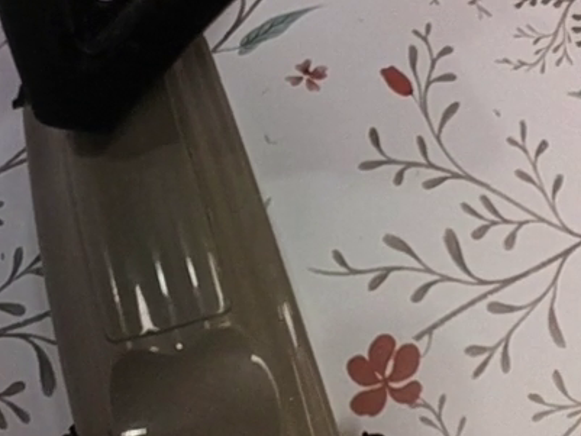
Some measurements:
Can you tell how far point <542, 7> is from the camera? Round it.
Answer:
approx. 16 centimeters
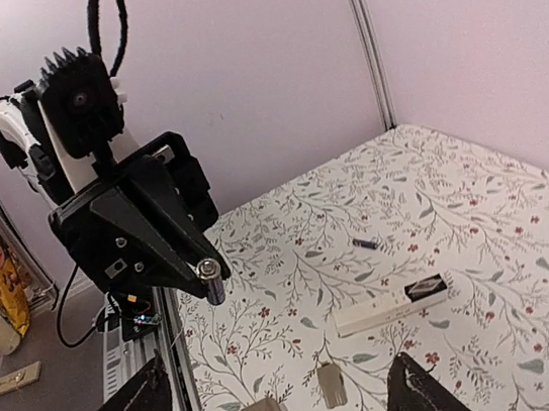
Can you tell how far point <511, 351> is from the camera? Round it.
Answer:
approx. 30 centimeters
